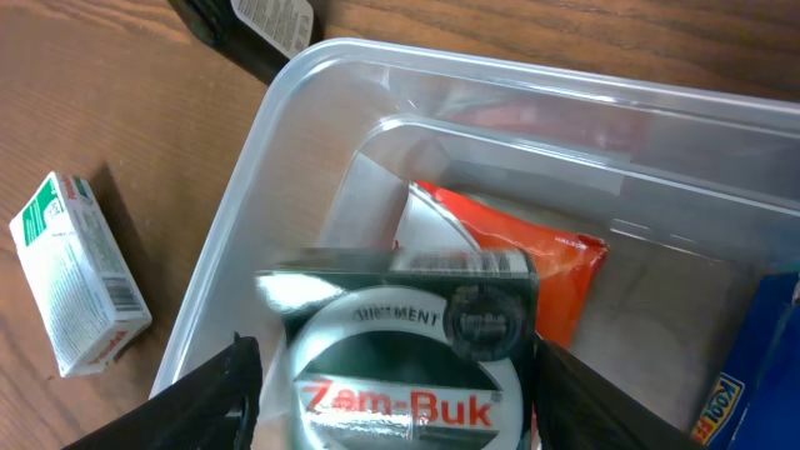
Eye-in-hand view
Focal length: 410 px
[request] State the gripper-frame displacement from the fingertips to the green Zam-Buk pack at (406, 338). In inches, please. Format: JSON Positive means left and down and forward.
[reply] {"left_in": -0.1, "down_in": -0.6, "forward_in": -0.2}
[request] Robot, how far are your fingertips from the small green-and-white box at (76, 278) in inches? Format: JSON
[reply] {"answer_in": 8.8}
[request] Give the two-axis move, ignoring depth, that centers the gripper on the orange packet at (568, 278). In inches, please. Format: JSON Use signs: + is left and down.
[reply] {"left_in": -2.0, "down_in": -0.2}
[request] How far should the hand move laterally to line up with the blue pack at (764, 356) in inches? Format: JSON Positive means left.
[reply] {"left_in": -4.0}
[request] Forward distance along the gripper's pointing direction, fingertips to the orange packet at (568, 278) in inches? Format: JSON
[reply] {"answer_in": 1.2}
